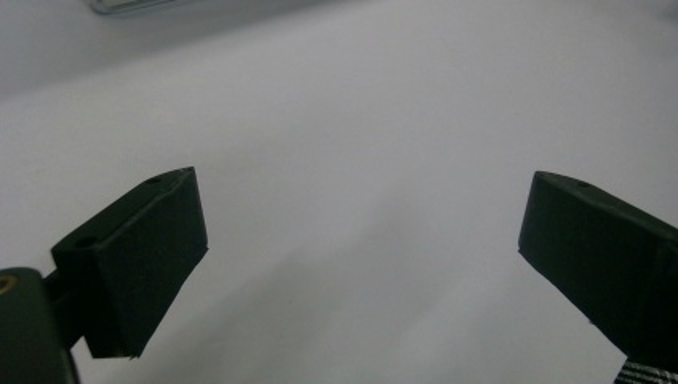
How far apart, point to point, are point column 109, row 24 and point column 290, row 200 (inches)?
It comes to 6.0 inches.
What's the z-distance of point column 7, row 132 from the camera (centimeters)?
The camera is 14.7 centimeters from point column 7, row 132.
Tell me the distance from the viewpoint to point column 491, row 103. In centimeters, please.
It's 21.5 centimeters away.
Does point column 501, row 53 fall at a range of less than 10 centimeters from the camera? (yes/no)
no
